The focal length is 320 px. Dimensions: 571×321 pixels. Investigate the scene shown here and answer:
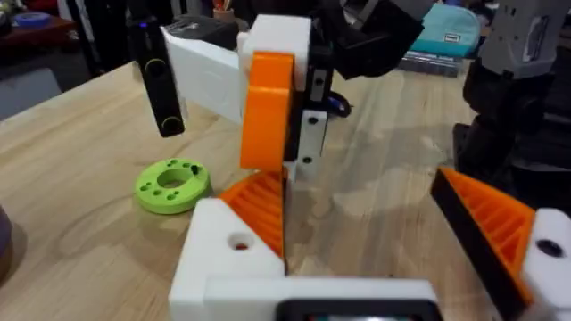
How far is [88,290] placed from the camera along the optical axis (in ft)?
0.995

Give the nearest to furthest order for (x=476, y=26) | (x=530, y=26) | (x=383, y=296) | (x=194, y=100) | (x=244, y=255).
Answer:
(x=383, y=296) → (x=244, y=255) → (x=194, y=100) → (x=530, y=26) → (x=476, y=26)

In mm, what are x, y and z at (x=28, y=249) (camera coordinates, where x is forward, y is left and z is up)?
(338, 264, -89)

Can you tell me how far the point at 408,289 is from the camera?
101 mm

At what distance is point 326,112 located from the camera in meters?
0.234

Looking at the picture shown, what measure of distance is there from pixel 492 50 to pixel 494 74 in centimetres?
2.7

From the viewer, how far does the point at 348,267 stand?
0.331 m

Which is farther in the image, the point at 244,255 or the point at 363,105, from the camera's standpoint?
the point at 363,105

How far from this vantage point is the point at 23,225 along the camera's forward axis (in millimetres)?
363

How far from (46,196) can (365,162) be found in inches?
16.52

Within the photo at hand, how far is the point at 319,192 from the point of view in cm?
42.0

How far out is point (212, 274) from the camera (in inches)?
4.64

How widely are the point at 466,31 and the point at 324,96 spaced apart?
659 mm

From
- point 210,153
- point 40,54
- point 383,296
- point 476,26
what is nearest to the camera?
point 383,296

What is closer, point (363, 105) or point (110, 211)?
point (110, 211)

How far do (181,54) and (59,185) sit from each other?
0.272 meters

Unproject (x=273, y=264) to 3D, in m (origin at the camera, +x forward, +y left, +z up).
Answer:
(0.123, 0.004, -0.038)

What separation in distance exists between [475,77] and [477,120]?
0.059m

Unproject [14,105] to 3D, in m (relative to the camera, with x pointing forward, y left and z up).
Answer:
(1.317, 1.087, 0.236)

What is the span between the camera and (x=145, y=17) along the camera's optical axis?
0.917 feet

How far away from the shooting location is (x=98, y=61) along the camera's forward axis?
96.32 inches

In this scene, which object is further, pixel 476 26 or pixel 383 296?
pixel 476 26
